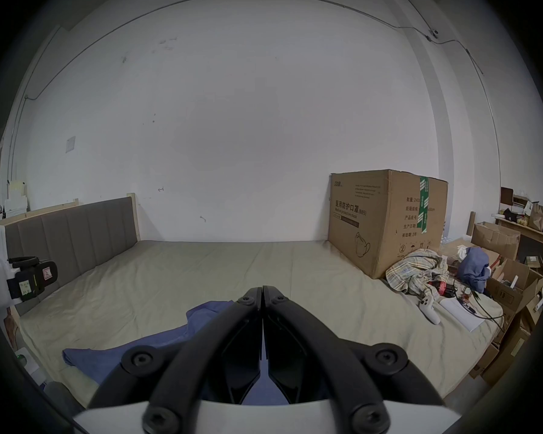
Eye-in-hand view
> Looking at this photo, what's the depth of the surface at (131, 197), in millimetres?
Looks like 1018 millimetres.
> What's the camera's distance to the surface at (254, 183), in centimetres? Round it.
Close to 114 centimetres.
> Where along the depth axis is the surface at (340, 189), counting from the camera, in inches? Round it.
41 inches or so.
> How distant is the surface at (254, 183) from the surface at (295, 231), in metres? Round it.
About 0.45 metres, straight-line.
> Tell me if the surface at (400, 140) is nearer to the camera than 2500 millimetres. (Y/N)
Y
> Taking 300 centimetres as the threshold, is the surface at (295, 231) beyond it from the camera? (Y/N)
N
